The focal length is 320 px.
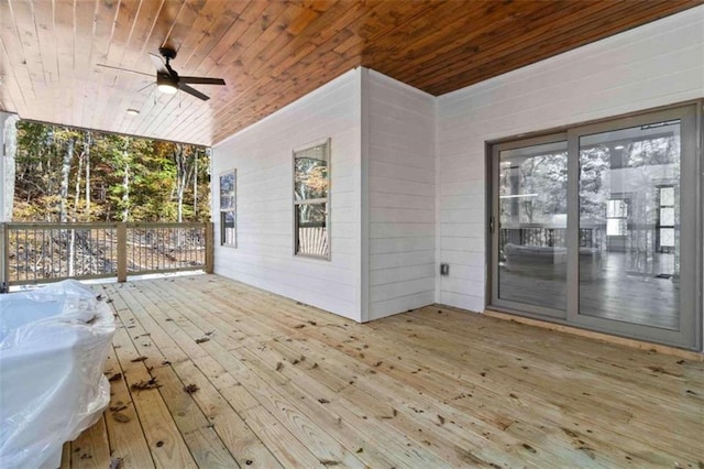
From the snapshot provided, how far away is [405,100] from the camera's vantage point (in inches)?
154

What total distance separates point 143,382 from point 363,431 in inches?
62.2

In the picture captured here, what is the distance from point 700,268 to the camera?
256 centimetres

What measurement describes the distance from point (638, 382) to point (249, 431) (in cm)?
254

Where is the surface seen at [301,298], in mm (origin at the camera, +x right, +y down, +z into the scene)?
(-695, 893, 4418)

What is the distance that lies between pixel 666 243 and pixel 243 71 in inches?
177

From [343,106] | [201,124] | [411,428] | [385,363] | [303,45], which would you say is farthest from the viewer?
[201,124]

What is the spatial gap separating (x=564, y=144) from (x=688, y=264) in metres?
1.48

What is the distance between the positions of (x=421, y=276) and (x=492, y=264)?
860 millimetres

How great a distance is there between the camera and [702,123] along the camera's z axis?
2541 millimetres

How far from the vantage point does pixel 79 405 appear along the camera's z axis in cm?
143

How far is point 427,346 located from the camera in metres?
2.84

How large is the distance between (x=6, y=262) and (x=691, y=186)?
28.3 feet

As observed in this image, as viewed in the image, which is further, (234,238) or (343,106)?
(234,238)

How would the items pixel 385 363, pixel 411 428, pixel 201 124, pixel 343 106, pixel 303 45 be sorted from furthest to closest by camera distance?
pixel 201 124, pixel 343 106, pixel 303 45, pixel 385 363, pixel 411 428

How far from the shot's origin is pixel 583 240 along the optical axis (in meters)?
3.17

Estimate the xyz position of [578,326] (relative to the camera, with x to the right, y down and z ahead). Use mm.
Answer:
(2241, 911, 3156)

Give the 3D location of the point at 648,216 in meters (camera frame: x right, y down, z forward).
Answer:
(2.65, -0.16, 2.84)

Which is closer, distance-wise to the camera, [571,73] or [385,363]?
[385,363]

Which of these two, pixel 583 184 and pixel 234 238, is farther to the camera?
pixel 234 238

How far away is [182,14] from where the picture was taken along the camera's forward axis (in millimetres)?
2650

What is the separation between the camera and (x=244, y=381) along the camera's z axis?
7.23 feet

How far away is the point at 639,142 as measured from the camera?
2.88 meters
